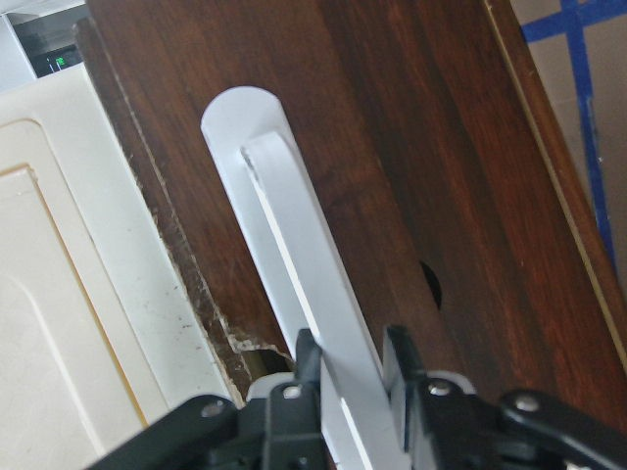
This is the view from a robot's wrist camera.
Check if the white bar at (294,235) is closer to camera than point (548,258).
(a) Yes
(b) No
a
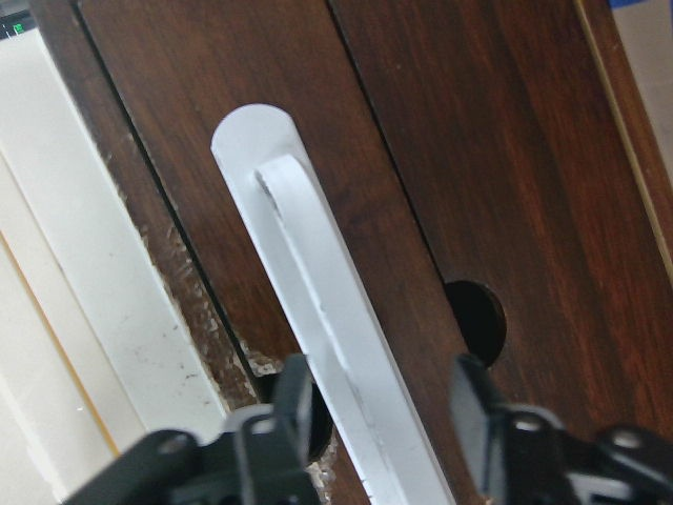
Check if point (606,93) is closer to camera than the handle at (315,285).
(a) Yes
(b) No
b
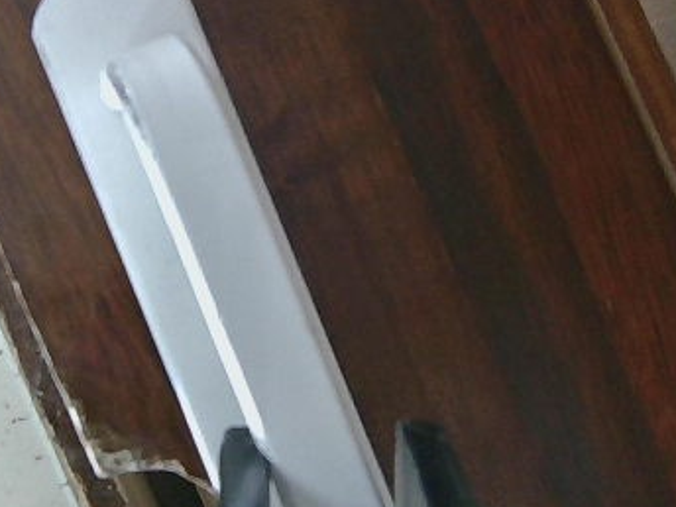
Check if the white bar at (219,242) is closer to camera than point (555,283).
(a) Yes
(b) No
a
